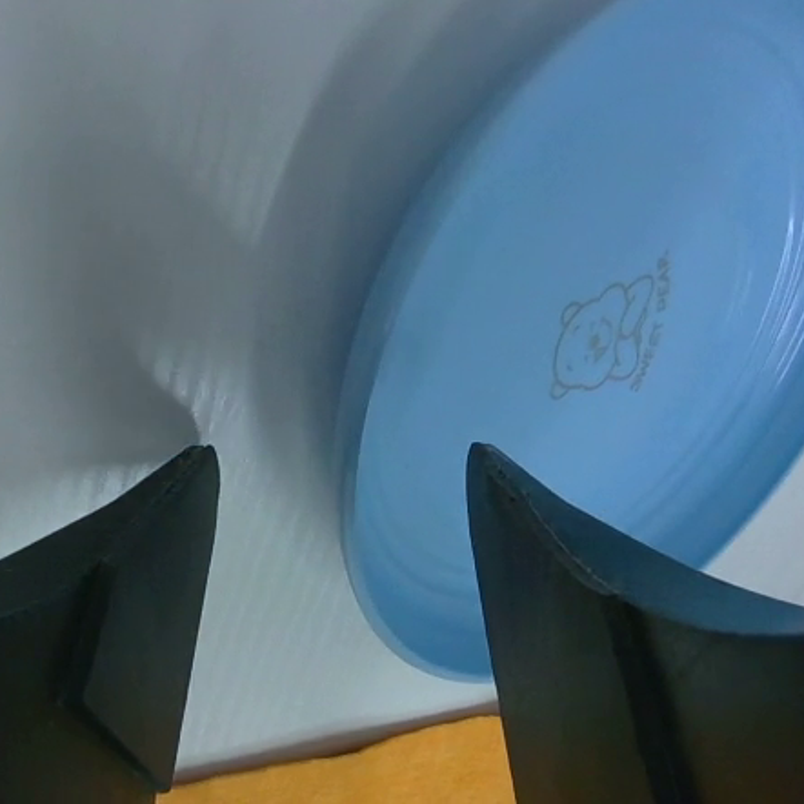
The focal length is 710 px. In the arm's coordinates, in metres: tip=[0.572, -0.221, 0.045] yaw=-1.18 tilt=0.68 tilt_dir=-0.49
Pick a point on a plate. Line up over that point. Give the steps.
Plate: at (630, 286)
Spot straight below the gripper: (301, 425)
Gap right in the picture ≈ 0.098 m
Gap up in the picture ≈ 0.017 m
Picture right, in the arm's axes = (cos(yaw), sin(yaw)) = (cos(-1.18), sin(-1.18)) = (0.381, -0.925)
Picture up, in the arm's axes = (-sin(yaw), cos(yaw)) = (0.925, 0.381)
Move = gap right · picture right + gap up · picture up = 0.098 · (0.381, -0.925) + 0.017 · (0.925, 0.381) = (0.053, -0.084) m
Goal = tip + move = (0.572, -0.221) + (0.053, -0.084) = (0.625, -0.305) m
Distance to move = √(0.053² + (-0.084)²) = 0.099 m
Lined up before the move (within 0.02 m)? 0.099 ≥ 0.02, so no
